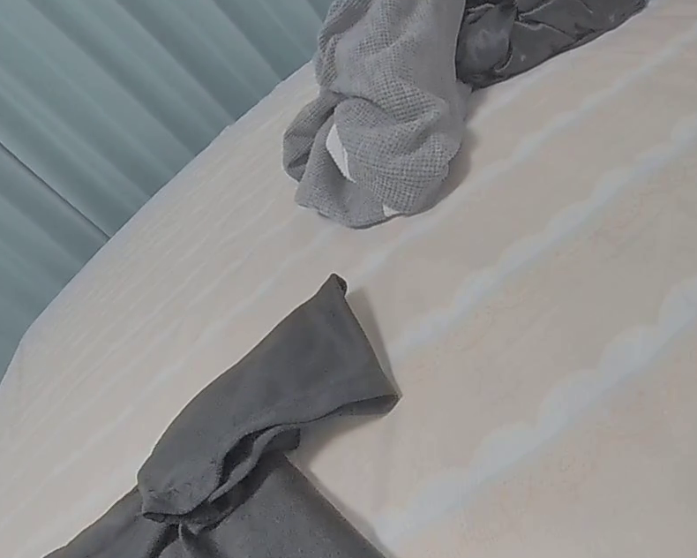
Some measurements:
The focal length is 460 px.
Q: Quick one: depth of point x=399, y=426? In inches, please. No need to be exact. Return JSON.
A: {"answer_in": 7}
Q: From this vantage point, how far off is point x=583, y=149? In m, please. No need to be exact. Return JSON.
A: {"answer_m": 0.24}
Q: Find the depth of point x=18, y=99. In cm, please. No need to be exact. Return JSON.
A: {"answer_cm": 124}
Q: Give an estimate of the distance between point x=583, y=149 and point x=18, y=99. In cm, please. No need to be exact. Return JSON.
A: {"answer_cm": 161}
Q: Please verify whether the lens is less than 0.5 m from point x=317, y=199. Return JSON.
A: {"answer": true}
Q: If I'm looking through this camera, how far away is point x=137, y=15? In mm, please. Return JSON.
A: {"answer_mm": 1224}
